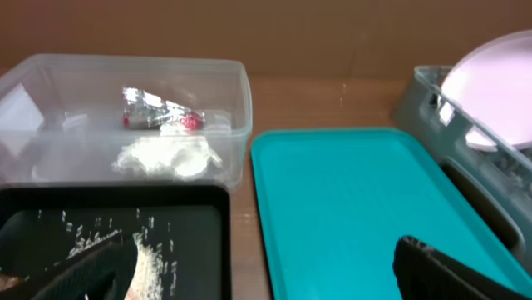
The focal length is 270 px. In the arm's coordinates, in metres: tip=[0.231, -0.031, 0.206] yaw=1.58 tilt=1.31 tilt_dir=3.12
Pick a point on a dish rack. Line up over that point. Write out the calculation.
Dish rack: pixel (490, 174)
Spot straight below the gripper: below the image
Error right in the image ≈ 0.337 m
Error up in the image ≈ 0.214 m
Image right, in the arm's axes = (cos(yaw), sin(yaw)) = (cos(1.58), sin(1.58)) = (-0.009, 1.000)
Image up, in the arm's axes = (-sin(yaw), cos(yaw)) = (-1.000, -0.009)
Move = error right × image right + error up × image up = 0.337 × (-0.009, 1.000) + 0.214 × (-1.000, -0.009) = (-0.217, 0.335) m
New position = tip + move = (0.231, -0.031) + (-0.217, 0.335) = (0.014, 0.304) m
Distance to move = √((-0.217)² + 0.335²) = 0.399 m
Lined up to begin with (within 0.02 m)? 0.399 ≥ 0.02, so no
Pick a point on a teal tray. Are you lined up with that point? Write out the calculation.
Teal tray: pixel (355, 188)
Spot straight below the gripper: below the image
Error right in the image ≈ 0.157 m
Error up in the image ≈ 0.217 m
Image right, in the arm's axes = (cos(yaw), sin(yaw)) = (cos(1.58), sin(1.58)) = (-0.009, 1.000)
Image up, in the arm's axes = (-sin(yaw), cos(yaw)) = (-1.000, -0.009)
Move = error right × image right + error up × image up = 0.157 × (-0.009, 1.000) + 0.217 × (-1.000, -0.009) = (-0.218, 0.155) m
New position = tip + move = (0.231, -0.031) + (-0.218, 0.155) = (0.013, 0.124) m
Distance to move = √((-0.218)² + 0.155²) = 0.267 m
Lined up (within 0.02 m)? 0.267 ≥ 0.02, so no
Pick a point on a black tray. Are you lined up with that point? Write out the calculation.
Black tray: pixel (191, 207)
Spot straight below the gripper: below the image
Error right in the image ≈ -0.073 m
Error up in the image ≈ 0.165 m
Image right, in the arm's axes = (cos(yaw), sin(yaw)) = (cos(1.58), sin(1.58)) = (-0.009, 1.000)
Image up, in the arm's axes = (-sin(yaw), cos(yaw)) = (-1.000, -0.009)
Move = error right × image right + error up × image up = -0.073 × (-0.009, 1.000) + 0.165 × (-1.000, -0.009) = (-0.164, -0.074) m
New position = tip + move = (0.231, -0.031) + (-0.164, -0.074) = (0.067, -0.105) m
Distance to move = √((-0.164)² + (-0.074)²) = 0.180 m
Lined up (within 0.02 m)? 0.180 ≥ 0.02, so no
